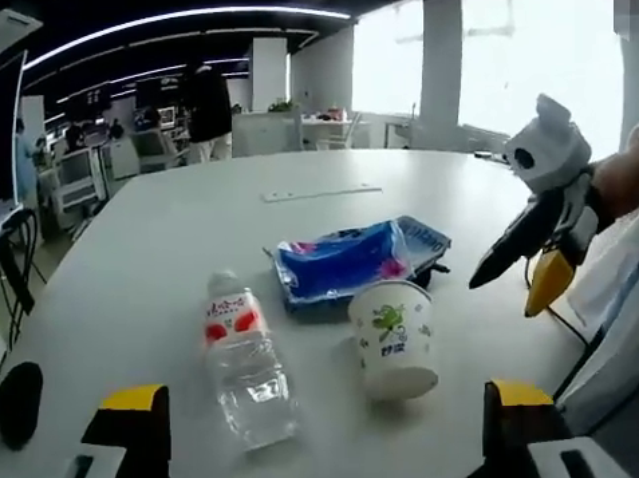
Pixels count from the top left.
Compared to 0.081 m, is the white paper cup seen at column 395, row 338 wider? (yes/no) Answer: no
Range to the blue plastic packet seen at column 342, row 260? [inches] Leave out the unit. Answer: 11.8
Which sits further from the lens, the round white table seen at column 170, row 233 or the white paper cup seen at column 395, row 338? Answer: round white table
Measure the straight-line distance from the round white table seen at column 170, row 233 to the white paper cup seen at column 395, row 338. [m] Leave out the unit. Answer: 0.436
